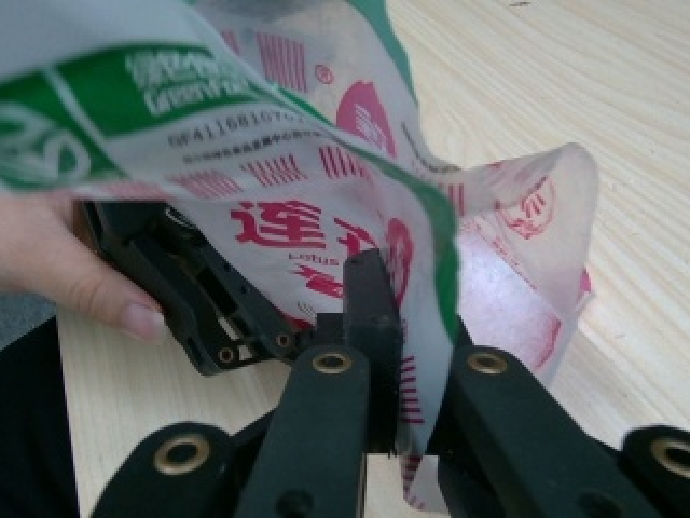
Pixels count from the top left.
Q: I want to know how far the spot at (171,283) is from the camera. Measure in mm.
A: 161 millimetres, roughly.
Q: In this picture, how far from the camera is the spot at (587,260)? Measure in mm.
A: I'd estimate 225 millimetres.
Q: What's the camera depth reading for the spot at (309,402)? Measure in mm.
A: Somewhere near 64 millimetres.
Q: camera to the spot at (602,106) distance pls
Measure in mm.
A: 287 millimetres, roughly.
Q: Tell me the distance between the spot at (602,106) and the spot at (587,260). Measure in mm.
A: Somewhere around 120 millimetres.
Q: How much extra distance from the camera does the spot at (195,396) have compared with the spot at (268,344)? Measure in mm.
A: Estimated 49 millimetres.
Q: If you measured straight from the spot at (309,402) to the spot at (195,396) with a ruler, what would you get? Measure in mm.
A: Somewhere around 165 millimetres.
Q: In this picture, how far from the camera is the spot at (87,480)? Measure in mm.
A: 195 millimetres from the camera.
